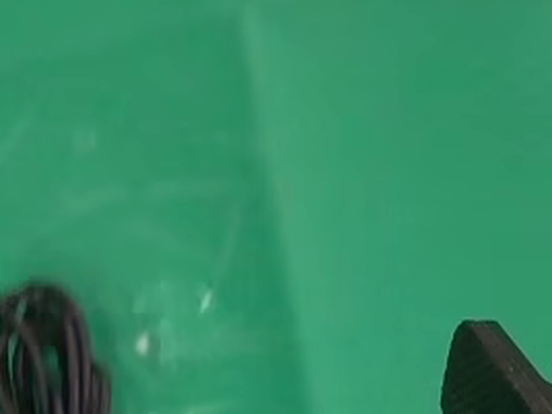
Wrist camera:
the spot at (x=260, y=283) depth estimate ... 306 millimeters.
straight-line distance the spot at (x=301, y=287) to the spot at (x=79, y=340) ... 77 millimeters.
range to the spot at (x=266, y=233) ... 306 millimeters.
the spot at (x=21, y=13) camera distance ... 309 millimeters.
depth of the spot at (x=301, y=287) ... 306 millimeters.
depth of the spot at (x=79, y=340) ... 294 millimeters.
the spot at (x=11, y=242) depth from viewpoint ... 306 millimeters.
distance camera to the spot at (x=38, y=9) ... 309 millimeters.
